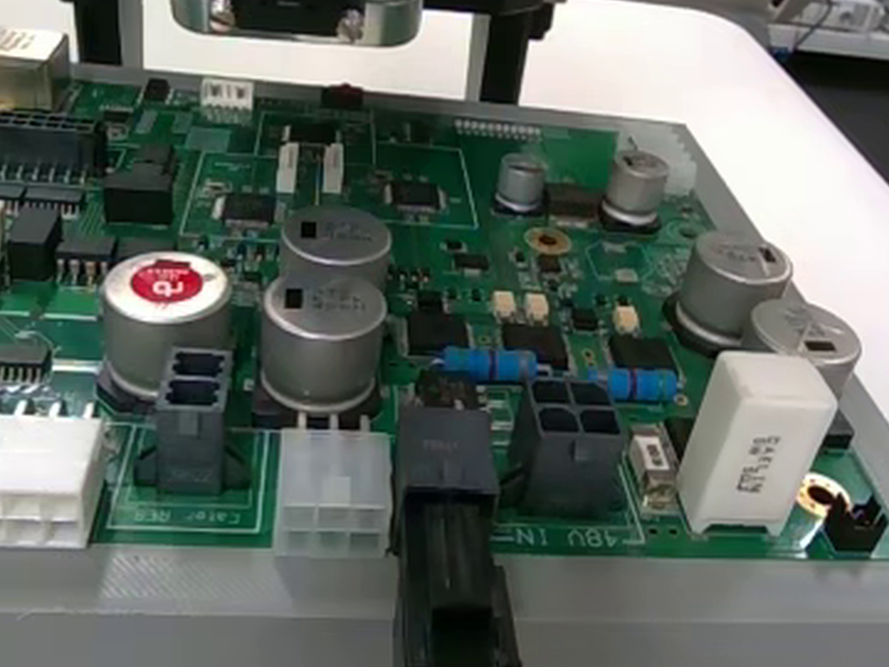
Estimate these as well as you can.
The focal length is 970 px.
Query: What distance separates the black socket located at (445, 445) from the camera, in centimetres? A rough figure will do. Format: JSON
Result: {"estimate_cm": 12}
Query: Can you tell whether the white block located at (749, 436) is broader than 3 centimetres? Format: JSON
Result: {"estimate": false}
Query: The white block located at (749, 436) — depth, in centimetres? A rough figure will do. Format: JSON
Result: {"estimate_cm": 12}
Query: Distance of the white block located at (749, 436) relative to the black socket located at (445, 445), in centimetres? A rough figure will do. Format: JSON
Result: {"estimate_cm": 4}
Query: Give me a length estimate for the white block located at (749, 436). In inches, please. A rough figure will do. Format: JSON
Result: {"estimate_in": 1}
